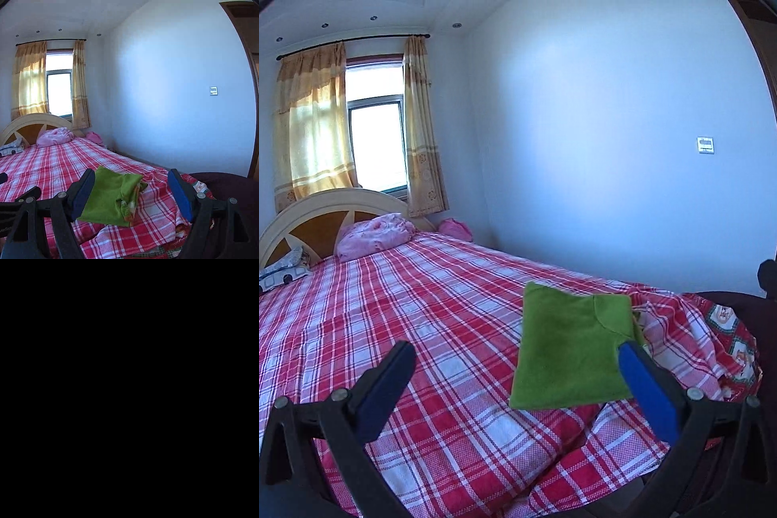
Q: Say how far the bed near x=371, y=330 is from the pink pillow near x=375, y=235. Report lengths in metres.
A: 1.11
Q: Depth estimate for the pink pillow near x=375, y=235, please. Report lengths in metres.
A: 1.43
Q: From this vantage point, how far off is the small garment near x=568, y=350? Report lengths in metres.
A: 0.35
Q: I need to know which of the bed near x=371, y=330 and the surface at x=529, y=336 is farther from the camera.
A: bed near x=371, y=330
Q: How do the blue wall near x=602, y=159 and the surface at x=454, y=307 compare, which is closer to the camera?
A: surface at x=454, y=307
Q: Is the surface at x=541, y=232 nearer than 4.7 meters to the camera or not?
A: Yes
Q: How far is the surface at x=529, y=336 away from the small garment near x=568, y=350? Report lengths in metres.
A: 0.07
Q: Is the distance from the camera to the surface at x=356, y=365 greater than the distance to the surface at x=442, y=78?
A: No
